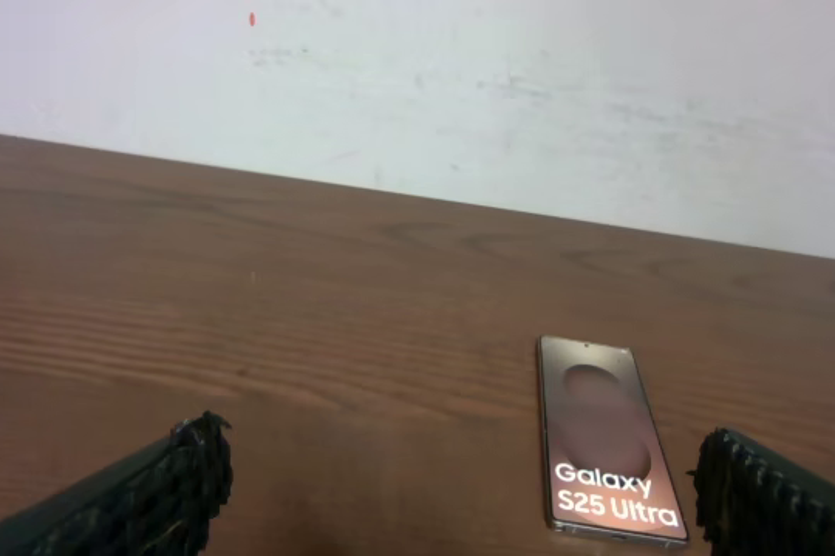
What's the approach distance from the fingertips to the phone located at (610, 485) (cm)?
14.2
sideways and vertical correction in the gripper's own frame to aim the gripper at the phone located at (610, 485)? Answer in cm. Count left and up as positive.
[-8.7, -16.9]
